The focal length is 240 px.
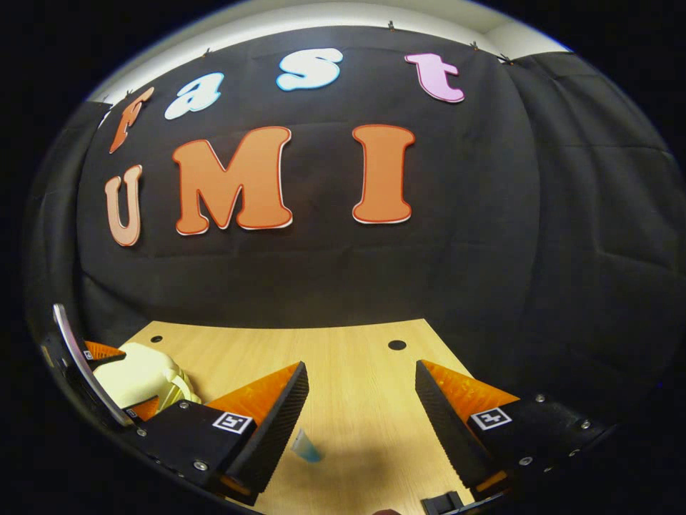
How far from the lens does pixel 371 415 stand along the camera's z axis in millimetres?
352

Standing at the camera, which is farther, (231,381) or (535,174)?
(535,174)

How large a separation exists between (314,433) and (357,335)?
39.8 centimetres

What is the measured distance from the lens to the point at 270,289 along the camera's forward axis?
66.3 centimetres

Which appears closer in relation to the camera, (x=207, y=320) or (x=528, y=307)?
(x=528, y=307)

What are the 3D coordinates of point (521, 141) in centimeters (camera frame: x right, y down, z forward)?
(55.8, -43.0, 47.2)

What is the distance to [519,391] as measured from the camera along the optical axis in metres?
0.53

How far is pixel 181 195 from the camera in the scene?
52.8 centimetres

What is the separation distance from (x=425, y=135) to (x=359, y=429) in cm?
80.3

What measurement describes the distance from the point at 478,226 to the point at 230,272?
77.1cm

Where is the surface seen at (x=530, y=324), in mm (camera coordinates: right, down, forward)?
(626, 250, 550)

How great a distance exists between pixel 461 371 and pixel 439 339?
0.16 meters

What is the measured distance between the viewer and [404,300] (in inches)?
27.90

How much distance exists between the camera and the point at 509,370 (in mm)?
605

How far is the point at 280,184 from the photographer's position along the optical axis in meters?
0.55

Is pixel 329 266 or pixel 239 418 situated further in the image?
pixel 329 266

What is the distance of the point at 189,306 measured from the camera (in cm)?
66.8

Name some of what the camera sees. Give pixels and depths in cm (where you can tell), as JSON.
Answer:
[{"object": "black cloth wall", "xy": [539, 214], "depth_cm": 51.2}, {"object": "tube", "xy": [306, 446]}, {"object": "cream suitcase", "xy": [143, 372]}, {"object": "table", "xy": [354, 357], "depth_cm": 56.3}]
